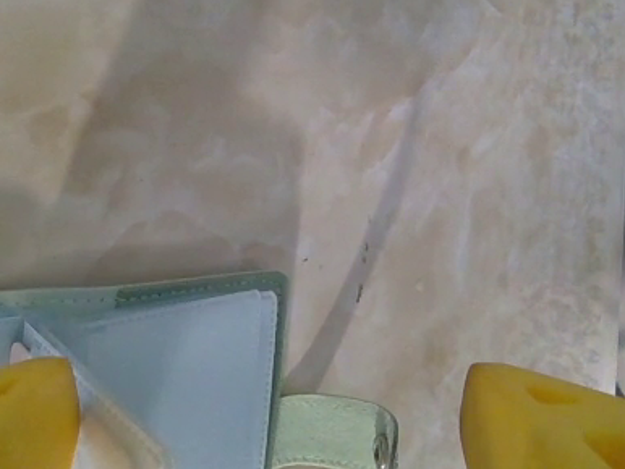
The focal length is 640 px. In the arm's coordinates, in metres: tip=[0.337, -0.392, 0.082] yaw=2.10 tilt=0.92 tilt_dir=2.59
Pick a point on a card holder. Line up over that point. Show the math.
Card holder: at (195, 367)
Where the gripper would land: (55, 310)
Offset right in the image ≈ 0.037 m
Offset up in the image ≈ -0.023 m
Image right, in the arm's axes = (cos(yaw), sin(yaw)) = (cos(2.10), sin(2.10)) = (-0.505, 0.863)
Image up, in the arm's axes = (-sin(yaw), cos(yaw)) = (-0.863, -0.505)
Move = offset right · image right + offset up · image up = 0.037 · (-0.505, 0.863) + (-0.023) · (-0.863, -0.505) = (0.001, 0.044) m
New position = tip + move = (0.337, -0.392) + (0.001, 0.044) = (0.338, -0.348) m
Length of the move = √(0.001² + 0.044²) = 0.044 m
Lined up already (within 0.02 m)? 0.044 ≥ 0.02, so no
